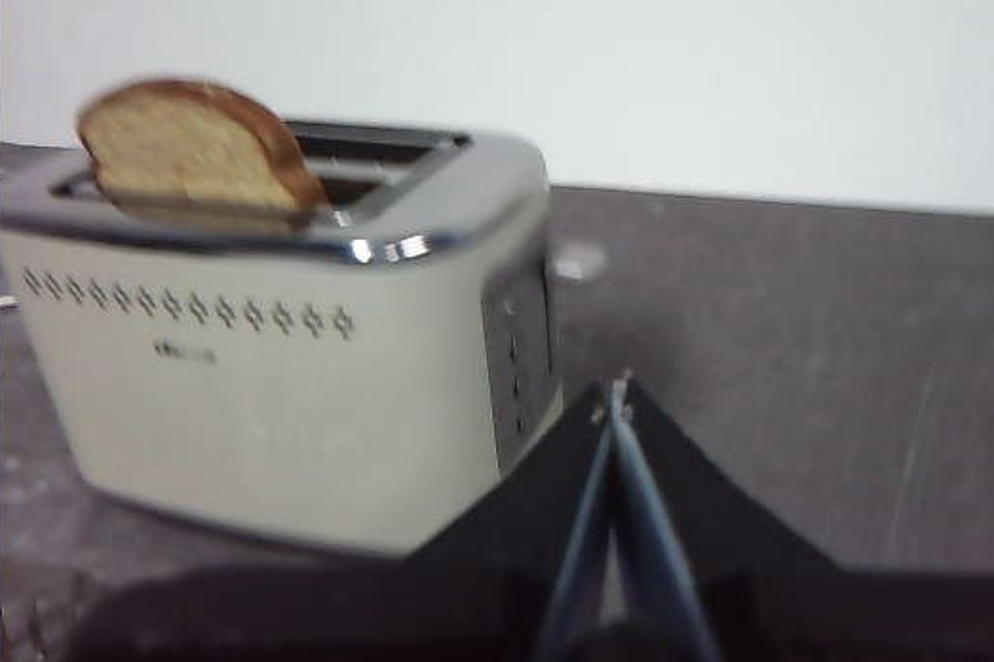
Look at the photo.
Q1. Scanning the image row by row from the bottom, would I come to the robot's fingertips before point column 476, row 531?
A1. No.

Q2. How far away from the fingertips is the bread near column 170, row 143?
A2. Around 324 mm, I'd say.

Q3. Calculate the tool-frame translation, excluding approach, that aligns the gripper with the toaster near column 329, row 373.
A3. It's 121 mm to the left and 114 mm down in the gripper's frame.

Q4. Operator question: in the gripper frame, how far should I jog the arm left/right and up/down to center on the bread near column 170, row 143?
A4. The alignment correction needed for the bread near column 170, row 143 in the gripper frame is 193 mm to the left and 25 mm down.

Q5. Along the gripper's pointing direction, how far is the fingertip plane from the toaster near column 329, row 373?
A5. About 214 mm, forward only.

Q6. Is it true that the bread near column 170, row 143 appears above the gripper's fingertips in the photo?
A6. Yes.

